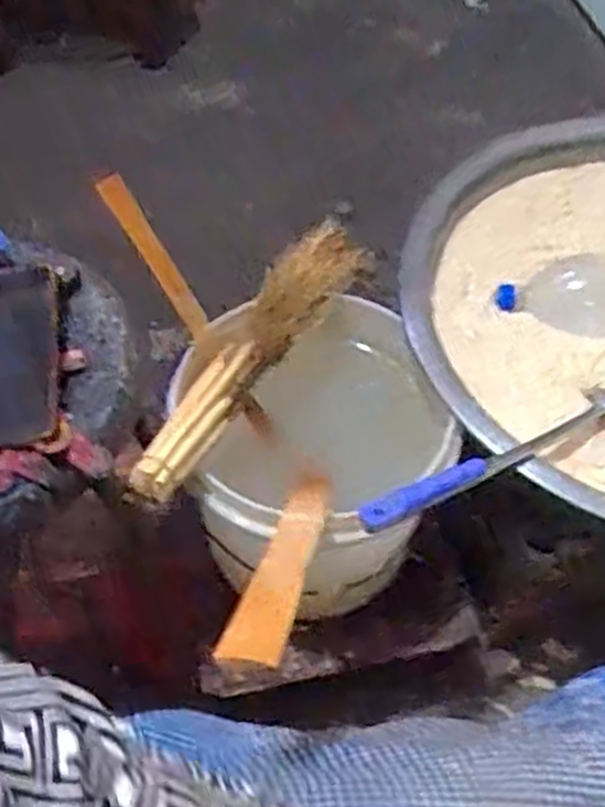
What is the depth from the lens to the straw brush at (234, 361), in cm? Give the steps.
Edges: (347, 234), (128, 489)
True size across the view ≈ 30.1 cm
Apparent size = √((347 - 128)² + (489 - 234)²) = 336 px
Focal length ≈ 860 px
Depth = focal length · true size / apparent size = 860 · 30.1 / 336 = 77.0 cm
